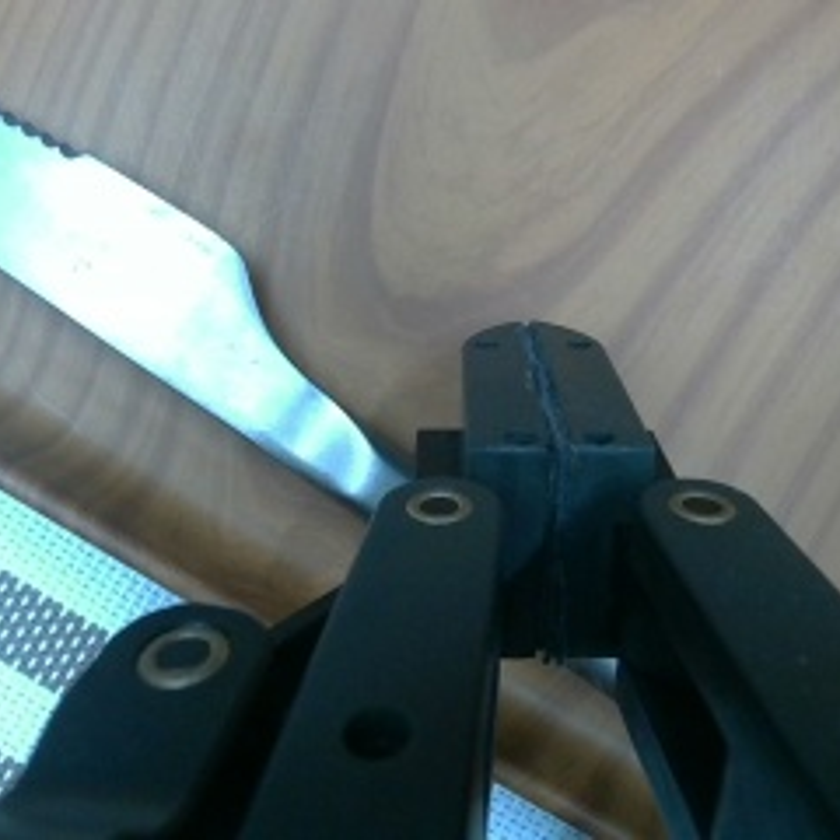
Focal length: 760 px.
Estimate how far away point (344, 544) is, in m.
0.111
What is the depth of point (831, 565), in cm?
11.4
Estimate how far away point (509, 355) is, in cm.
9.7
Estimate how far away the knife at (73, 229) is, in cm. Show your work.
Physical size ~ 2.0 cm
Edge pixels: (34, 288), (115, 170)
Size in the image = sqrt((115 - 34)**2 + (288 - 170)**2) = 143 px
Depth = focal length * physical size / size in the image = 760 * 2.0 / 143 = 10.6 cm
